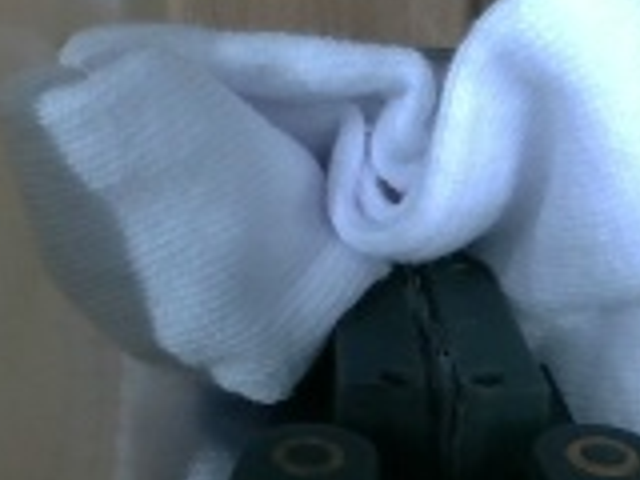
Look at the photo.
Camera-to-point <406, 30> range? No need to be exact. Point <406, 30> has a depth from the camera of 13 centimeters.
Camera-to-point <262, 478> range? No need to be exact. Point <262, 478> has a depth from the camera of 7 centimeters.
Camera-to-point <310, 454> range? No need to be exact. Point <310, 454> has a depth from the camera of 7 centimeters.
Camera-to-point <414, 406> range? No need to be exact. Point <414, 406> has a depth from the camera of 8 centimeters.
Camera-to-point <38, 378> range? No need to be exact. Point <38, 378> has a depth from the camera of 14 centimeters.
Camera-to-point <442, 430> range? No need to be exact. Point <442, 430> has a depth from the camera of 8 centimeters.
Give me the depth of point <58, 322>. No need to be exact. Point <58, 322> sits 14 centimeters from the camera.
